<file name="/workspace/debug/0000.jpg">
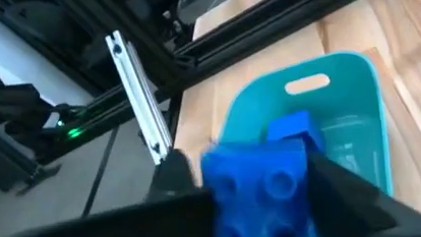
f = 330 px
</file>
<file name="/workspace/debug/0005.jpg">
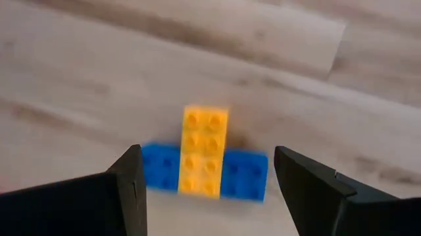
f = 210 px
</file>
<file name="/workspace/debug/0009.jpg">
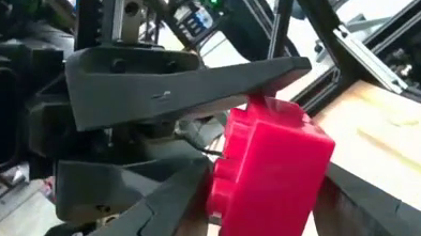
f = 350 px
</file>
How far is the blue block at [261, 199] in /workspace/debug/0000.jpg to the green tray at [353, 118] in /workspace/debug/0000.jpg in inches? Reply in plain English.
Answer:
The 3D distance between the blue block at [261, 199] in /workspace/debug/0000.jpg and the green tray at [353, 118] in /workspace/debug/0000.jpg comes to 6.8 inches.
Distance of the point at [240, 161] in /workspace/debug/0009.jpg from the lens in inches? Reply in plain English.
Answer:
The camera is separated from the point at [240, 161] in /workspace/debug/0009.jpg by 3.3 inches.
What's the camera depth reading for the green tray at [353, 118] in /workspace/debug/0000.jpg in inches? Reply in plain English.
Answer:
In camera coordinates, the green tray at [353, 118] in /workspace/debug/0000.jpg has a depth of 9.4 inches.
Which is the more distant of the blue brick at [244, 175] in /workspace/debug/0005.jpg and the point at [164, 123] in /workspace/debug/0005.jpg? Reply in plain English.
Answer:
When the blue brick at [244, 175] in /workspace/debug/0005.jpg and the point at [164, 123] in /workspace/debug/0005.jpg are compared by camera distance, the farther is the point at [164, 123] in /workspace/debug/0005.jpg.
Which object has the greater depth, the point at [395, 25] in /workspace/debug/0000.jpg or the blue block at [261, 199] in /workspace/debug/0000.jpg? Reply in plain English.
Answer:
Of the point at [395, 25] in /workspace/debug/0000.jpg and the blue block at [261, 199] in /workspace/debug/0000.jpg, the camera is farther from the point at [395, 25] in /workspace/debug/0000.jpg.
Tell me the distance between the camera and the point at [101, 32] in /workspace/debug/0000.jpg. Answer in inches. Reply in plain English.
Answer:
Measured from the camera, the point at [101, 32] in /workspace/debug/0000.jpg is 14.9 inches away.
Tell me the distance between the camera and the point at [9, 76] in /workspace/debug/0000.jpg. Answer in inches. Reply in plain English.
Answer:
The estimated depth of the point at [9, 76] in /workspace/debug/0000.jpg from the camera is 103.3 inches.
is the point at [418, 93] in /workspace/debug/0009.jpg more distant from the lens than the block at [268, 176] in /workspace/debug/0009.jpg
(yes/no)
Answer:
yes
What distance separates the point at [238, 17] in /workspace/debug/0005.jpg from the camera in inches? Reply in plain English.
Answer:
The distance between the lens and the point at [238, 17] in /workspace/debug/0005.jpg is 6.3 inches.
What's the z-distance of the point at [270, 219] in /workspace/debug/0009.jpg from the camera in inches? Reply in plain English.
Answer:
From where the picture was taken, the point at [270, 219] in /workspace/debug/0009.jpg is about 3.3 inches away.
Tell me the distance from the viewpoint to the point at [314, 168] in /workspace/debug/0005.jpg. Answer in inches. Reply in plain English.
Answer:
In camera coordinates, the point at [314, 168] in /workspace/debug/0005.jpg has a depth of 3.1 inches.
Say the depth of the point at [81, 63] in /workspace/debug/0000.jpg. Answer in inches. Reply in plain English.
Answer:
The z-distance from the camera to the point at [81, 63] in /workspace/debug/0000.jpg is 72.1 inches.
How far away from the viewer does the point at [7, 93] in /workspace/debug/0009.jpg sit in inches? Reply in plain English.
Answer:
The point at [7, 93] in /workspace/debug/0009.jpg appears at a camera distance of 5.6 inches.
